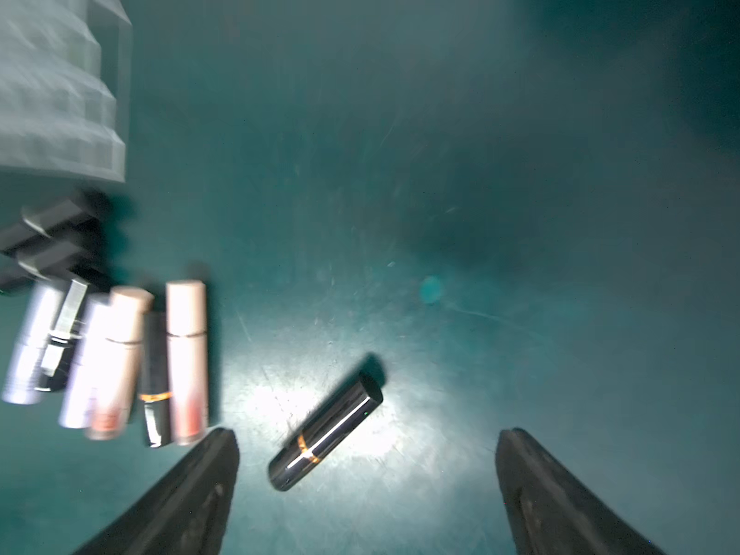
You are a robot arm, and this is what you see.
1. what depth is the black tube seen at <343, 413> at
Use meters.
The black tube seen at <343, 413> sits about 0.18 meters away.
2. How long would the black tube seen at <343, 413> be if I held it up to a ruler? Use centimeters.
9 centimeters or so.
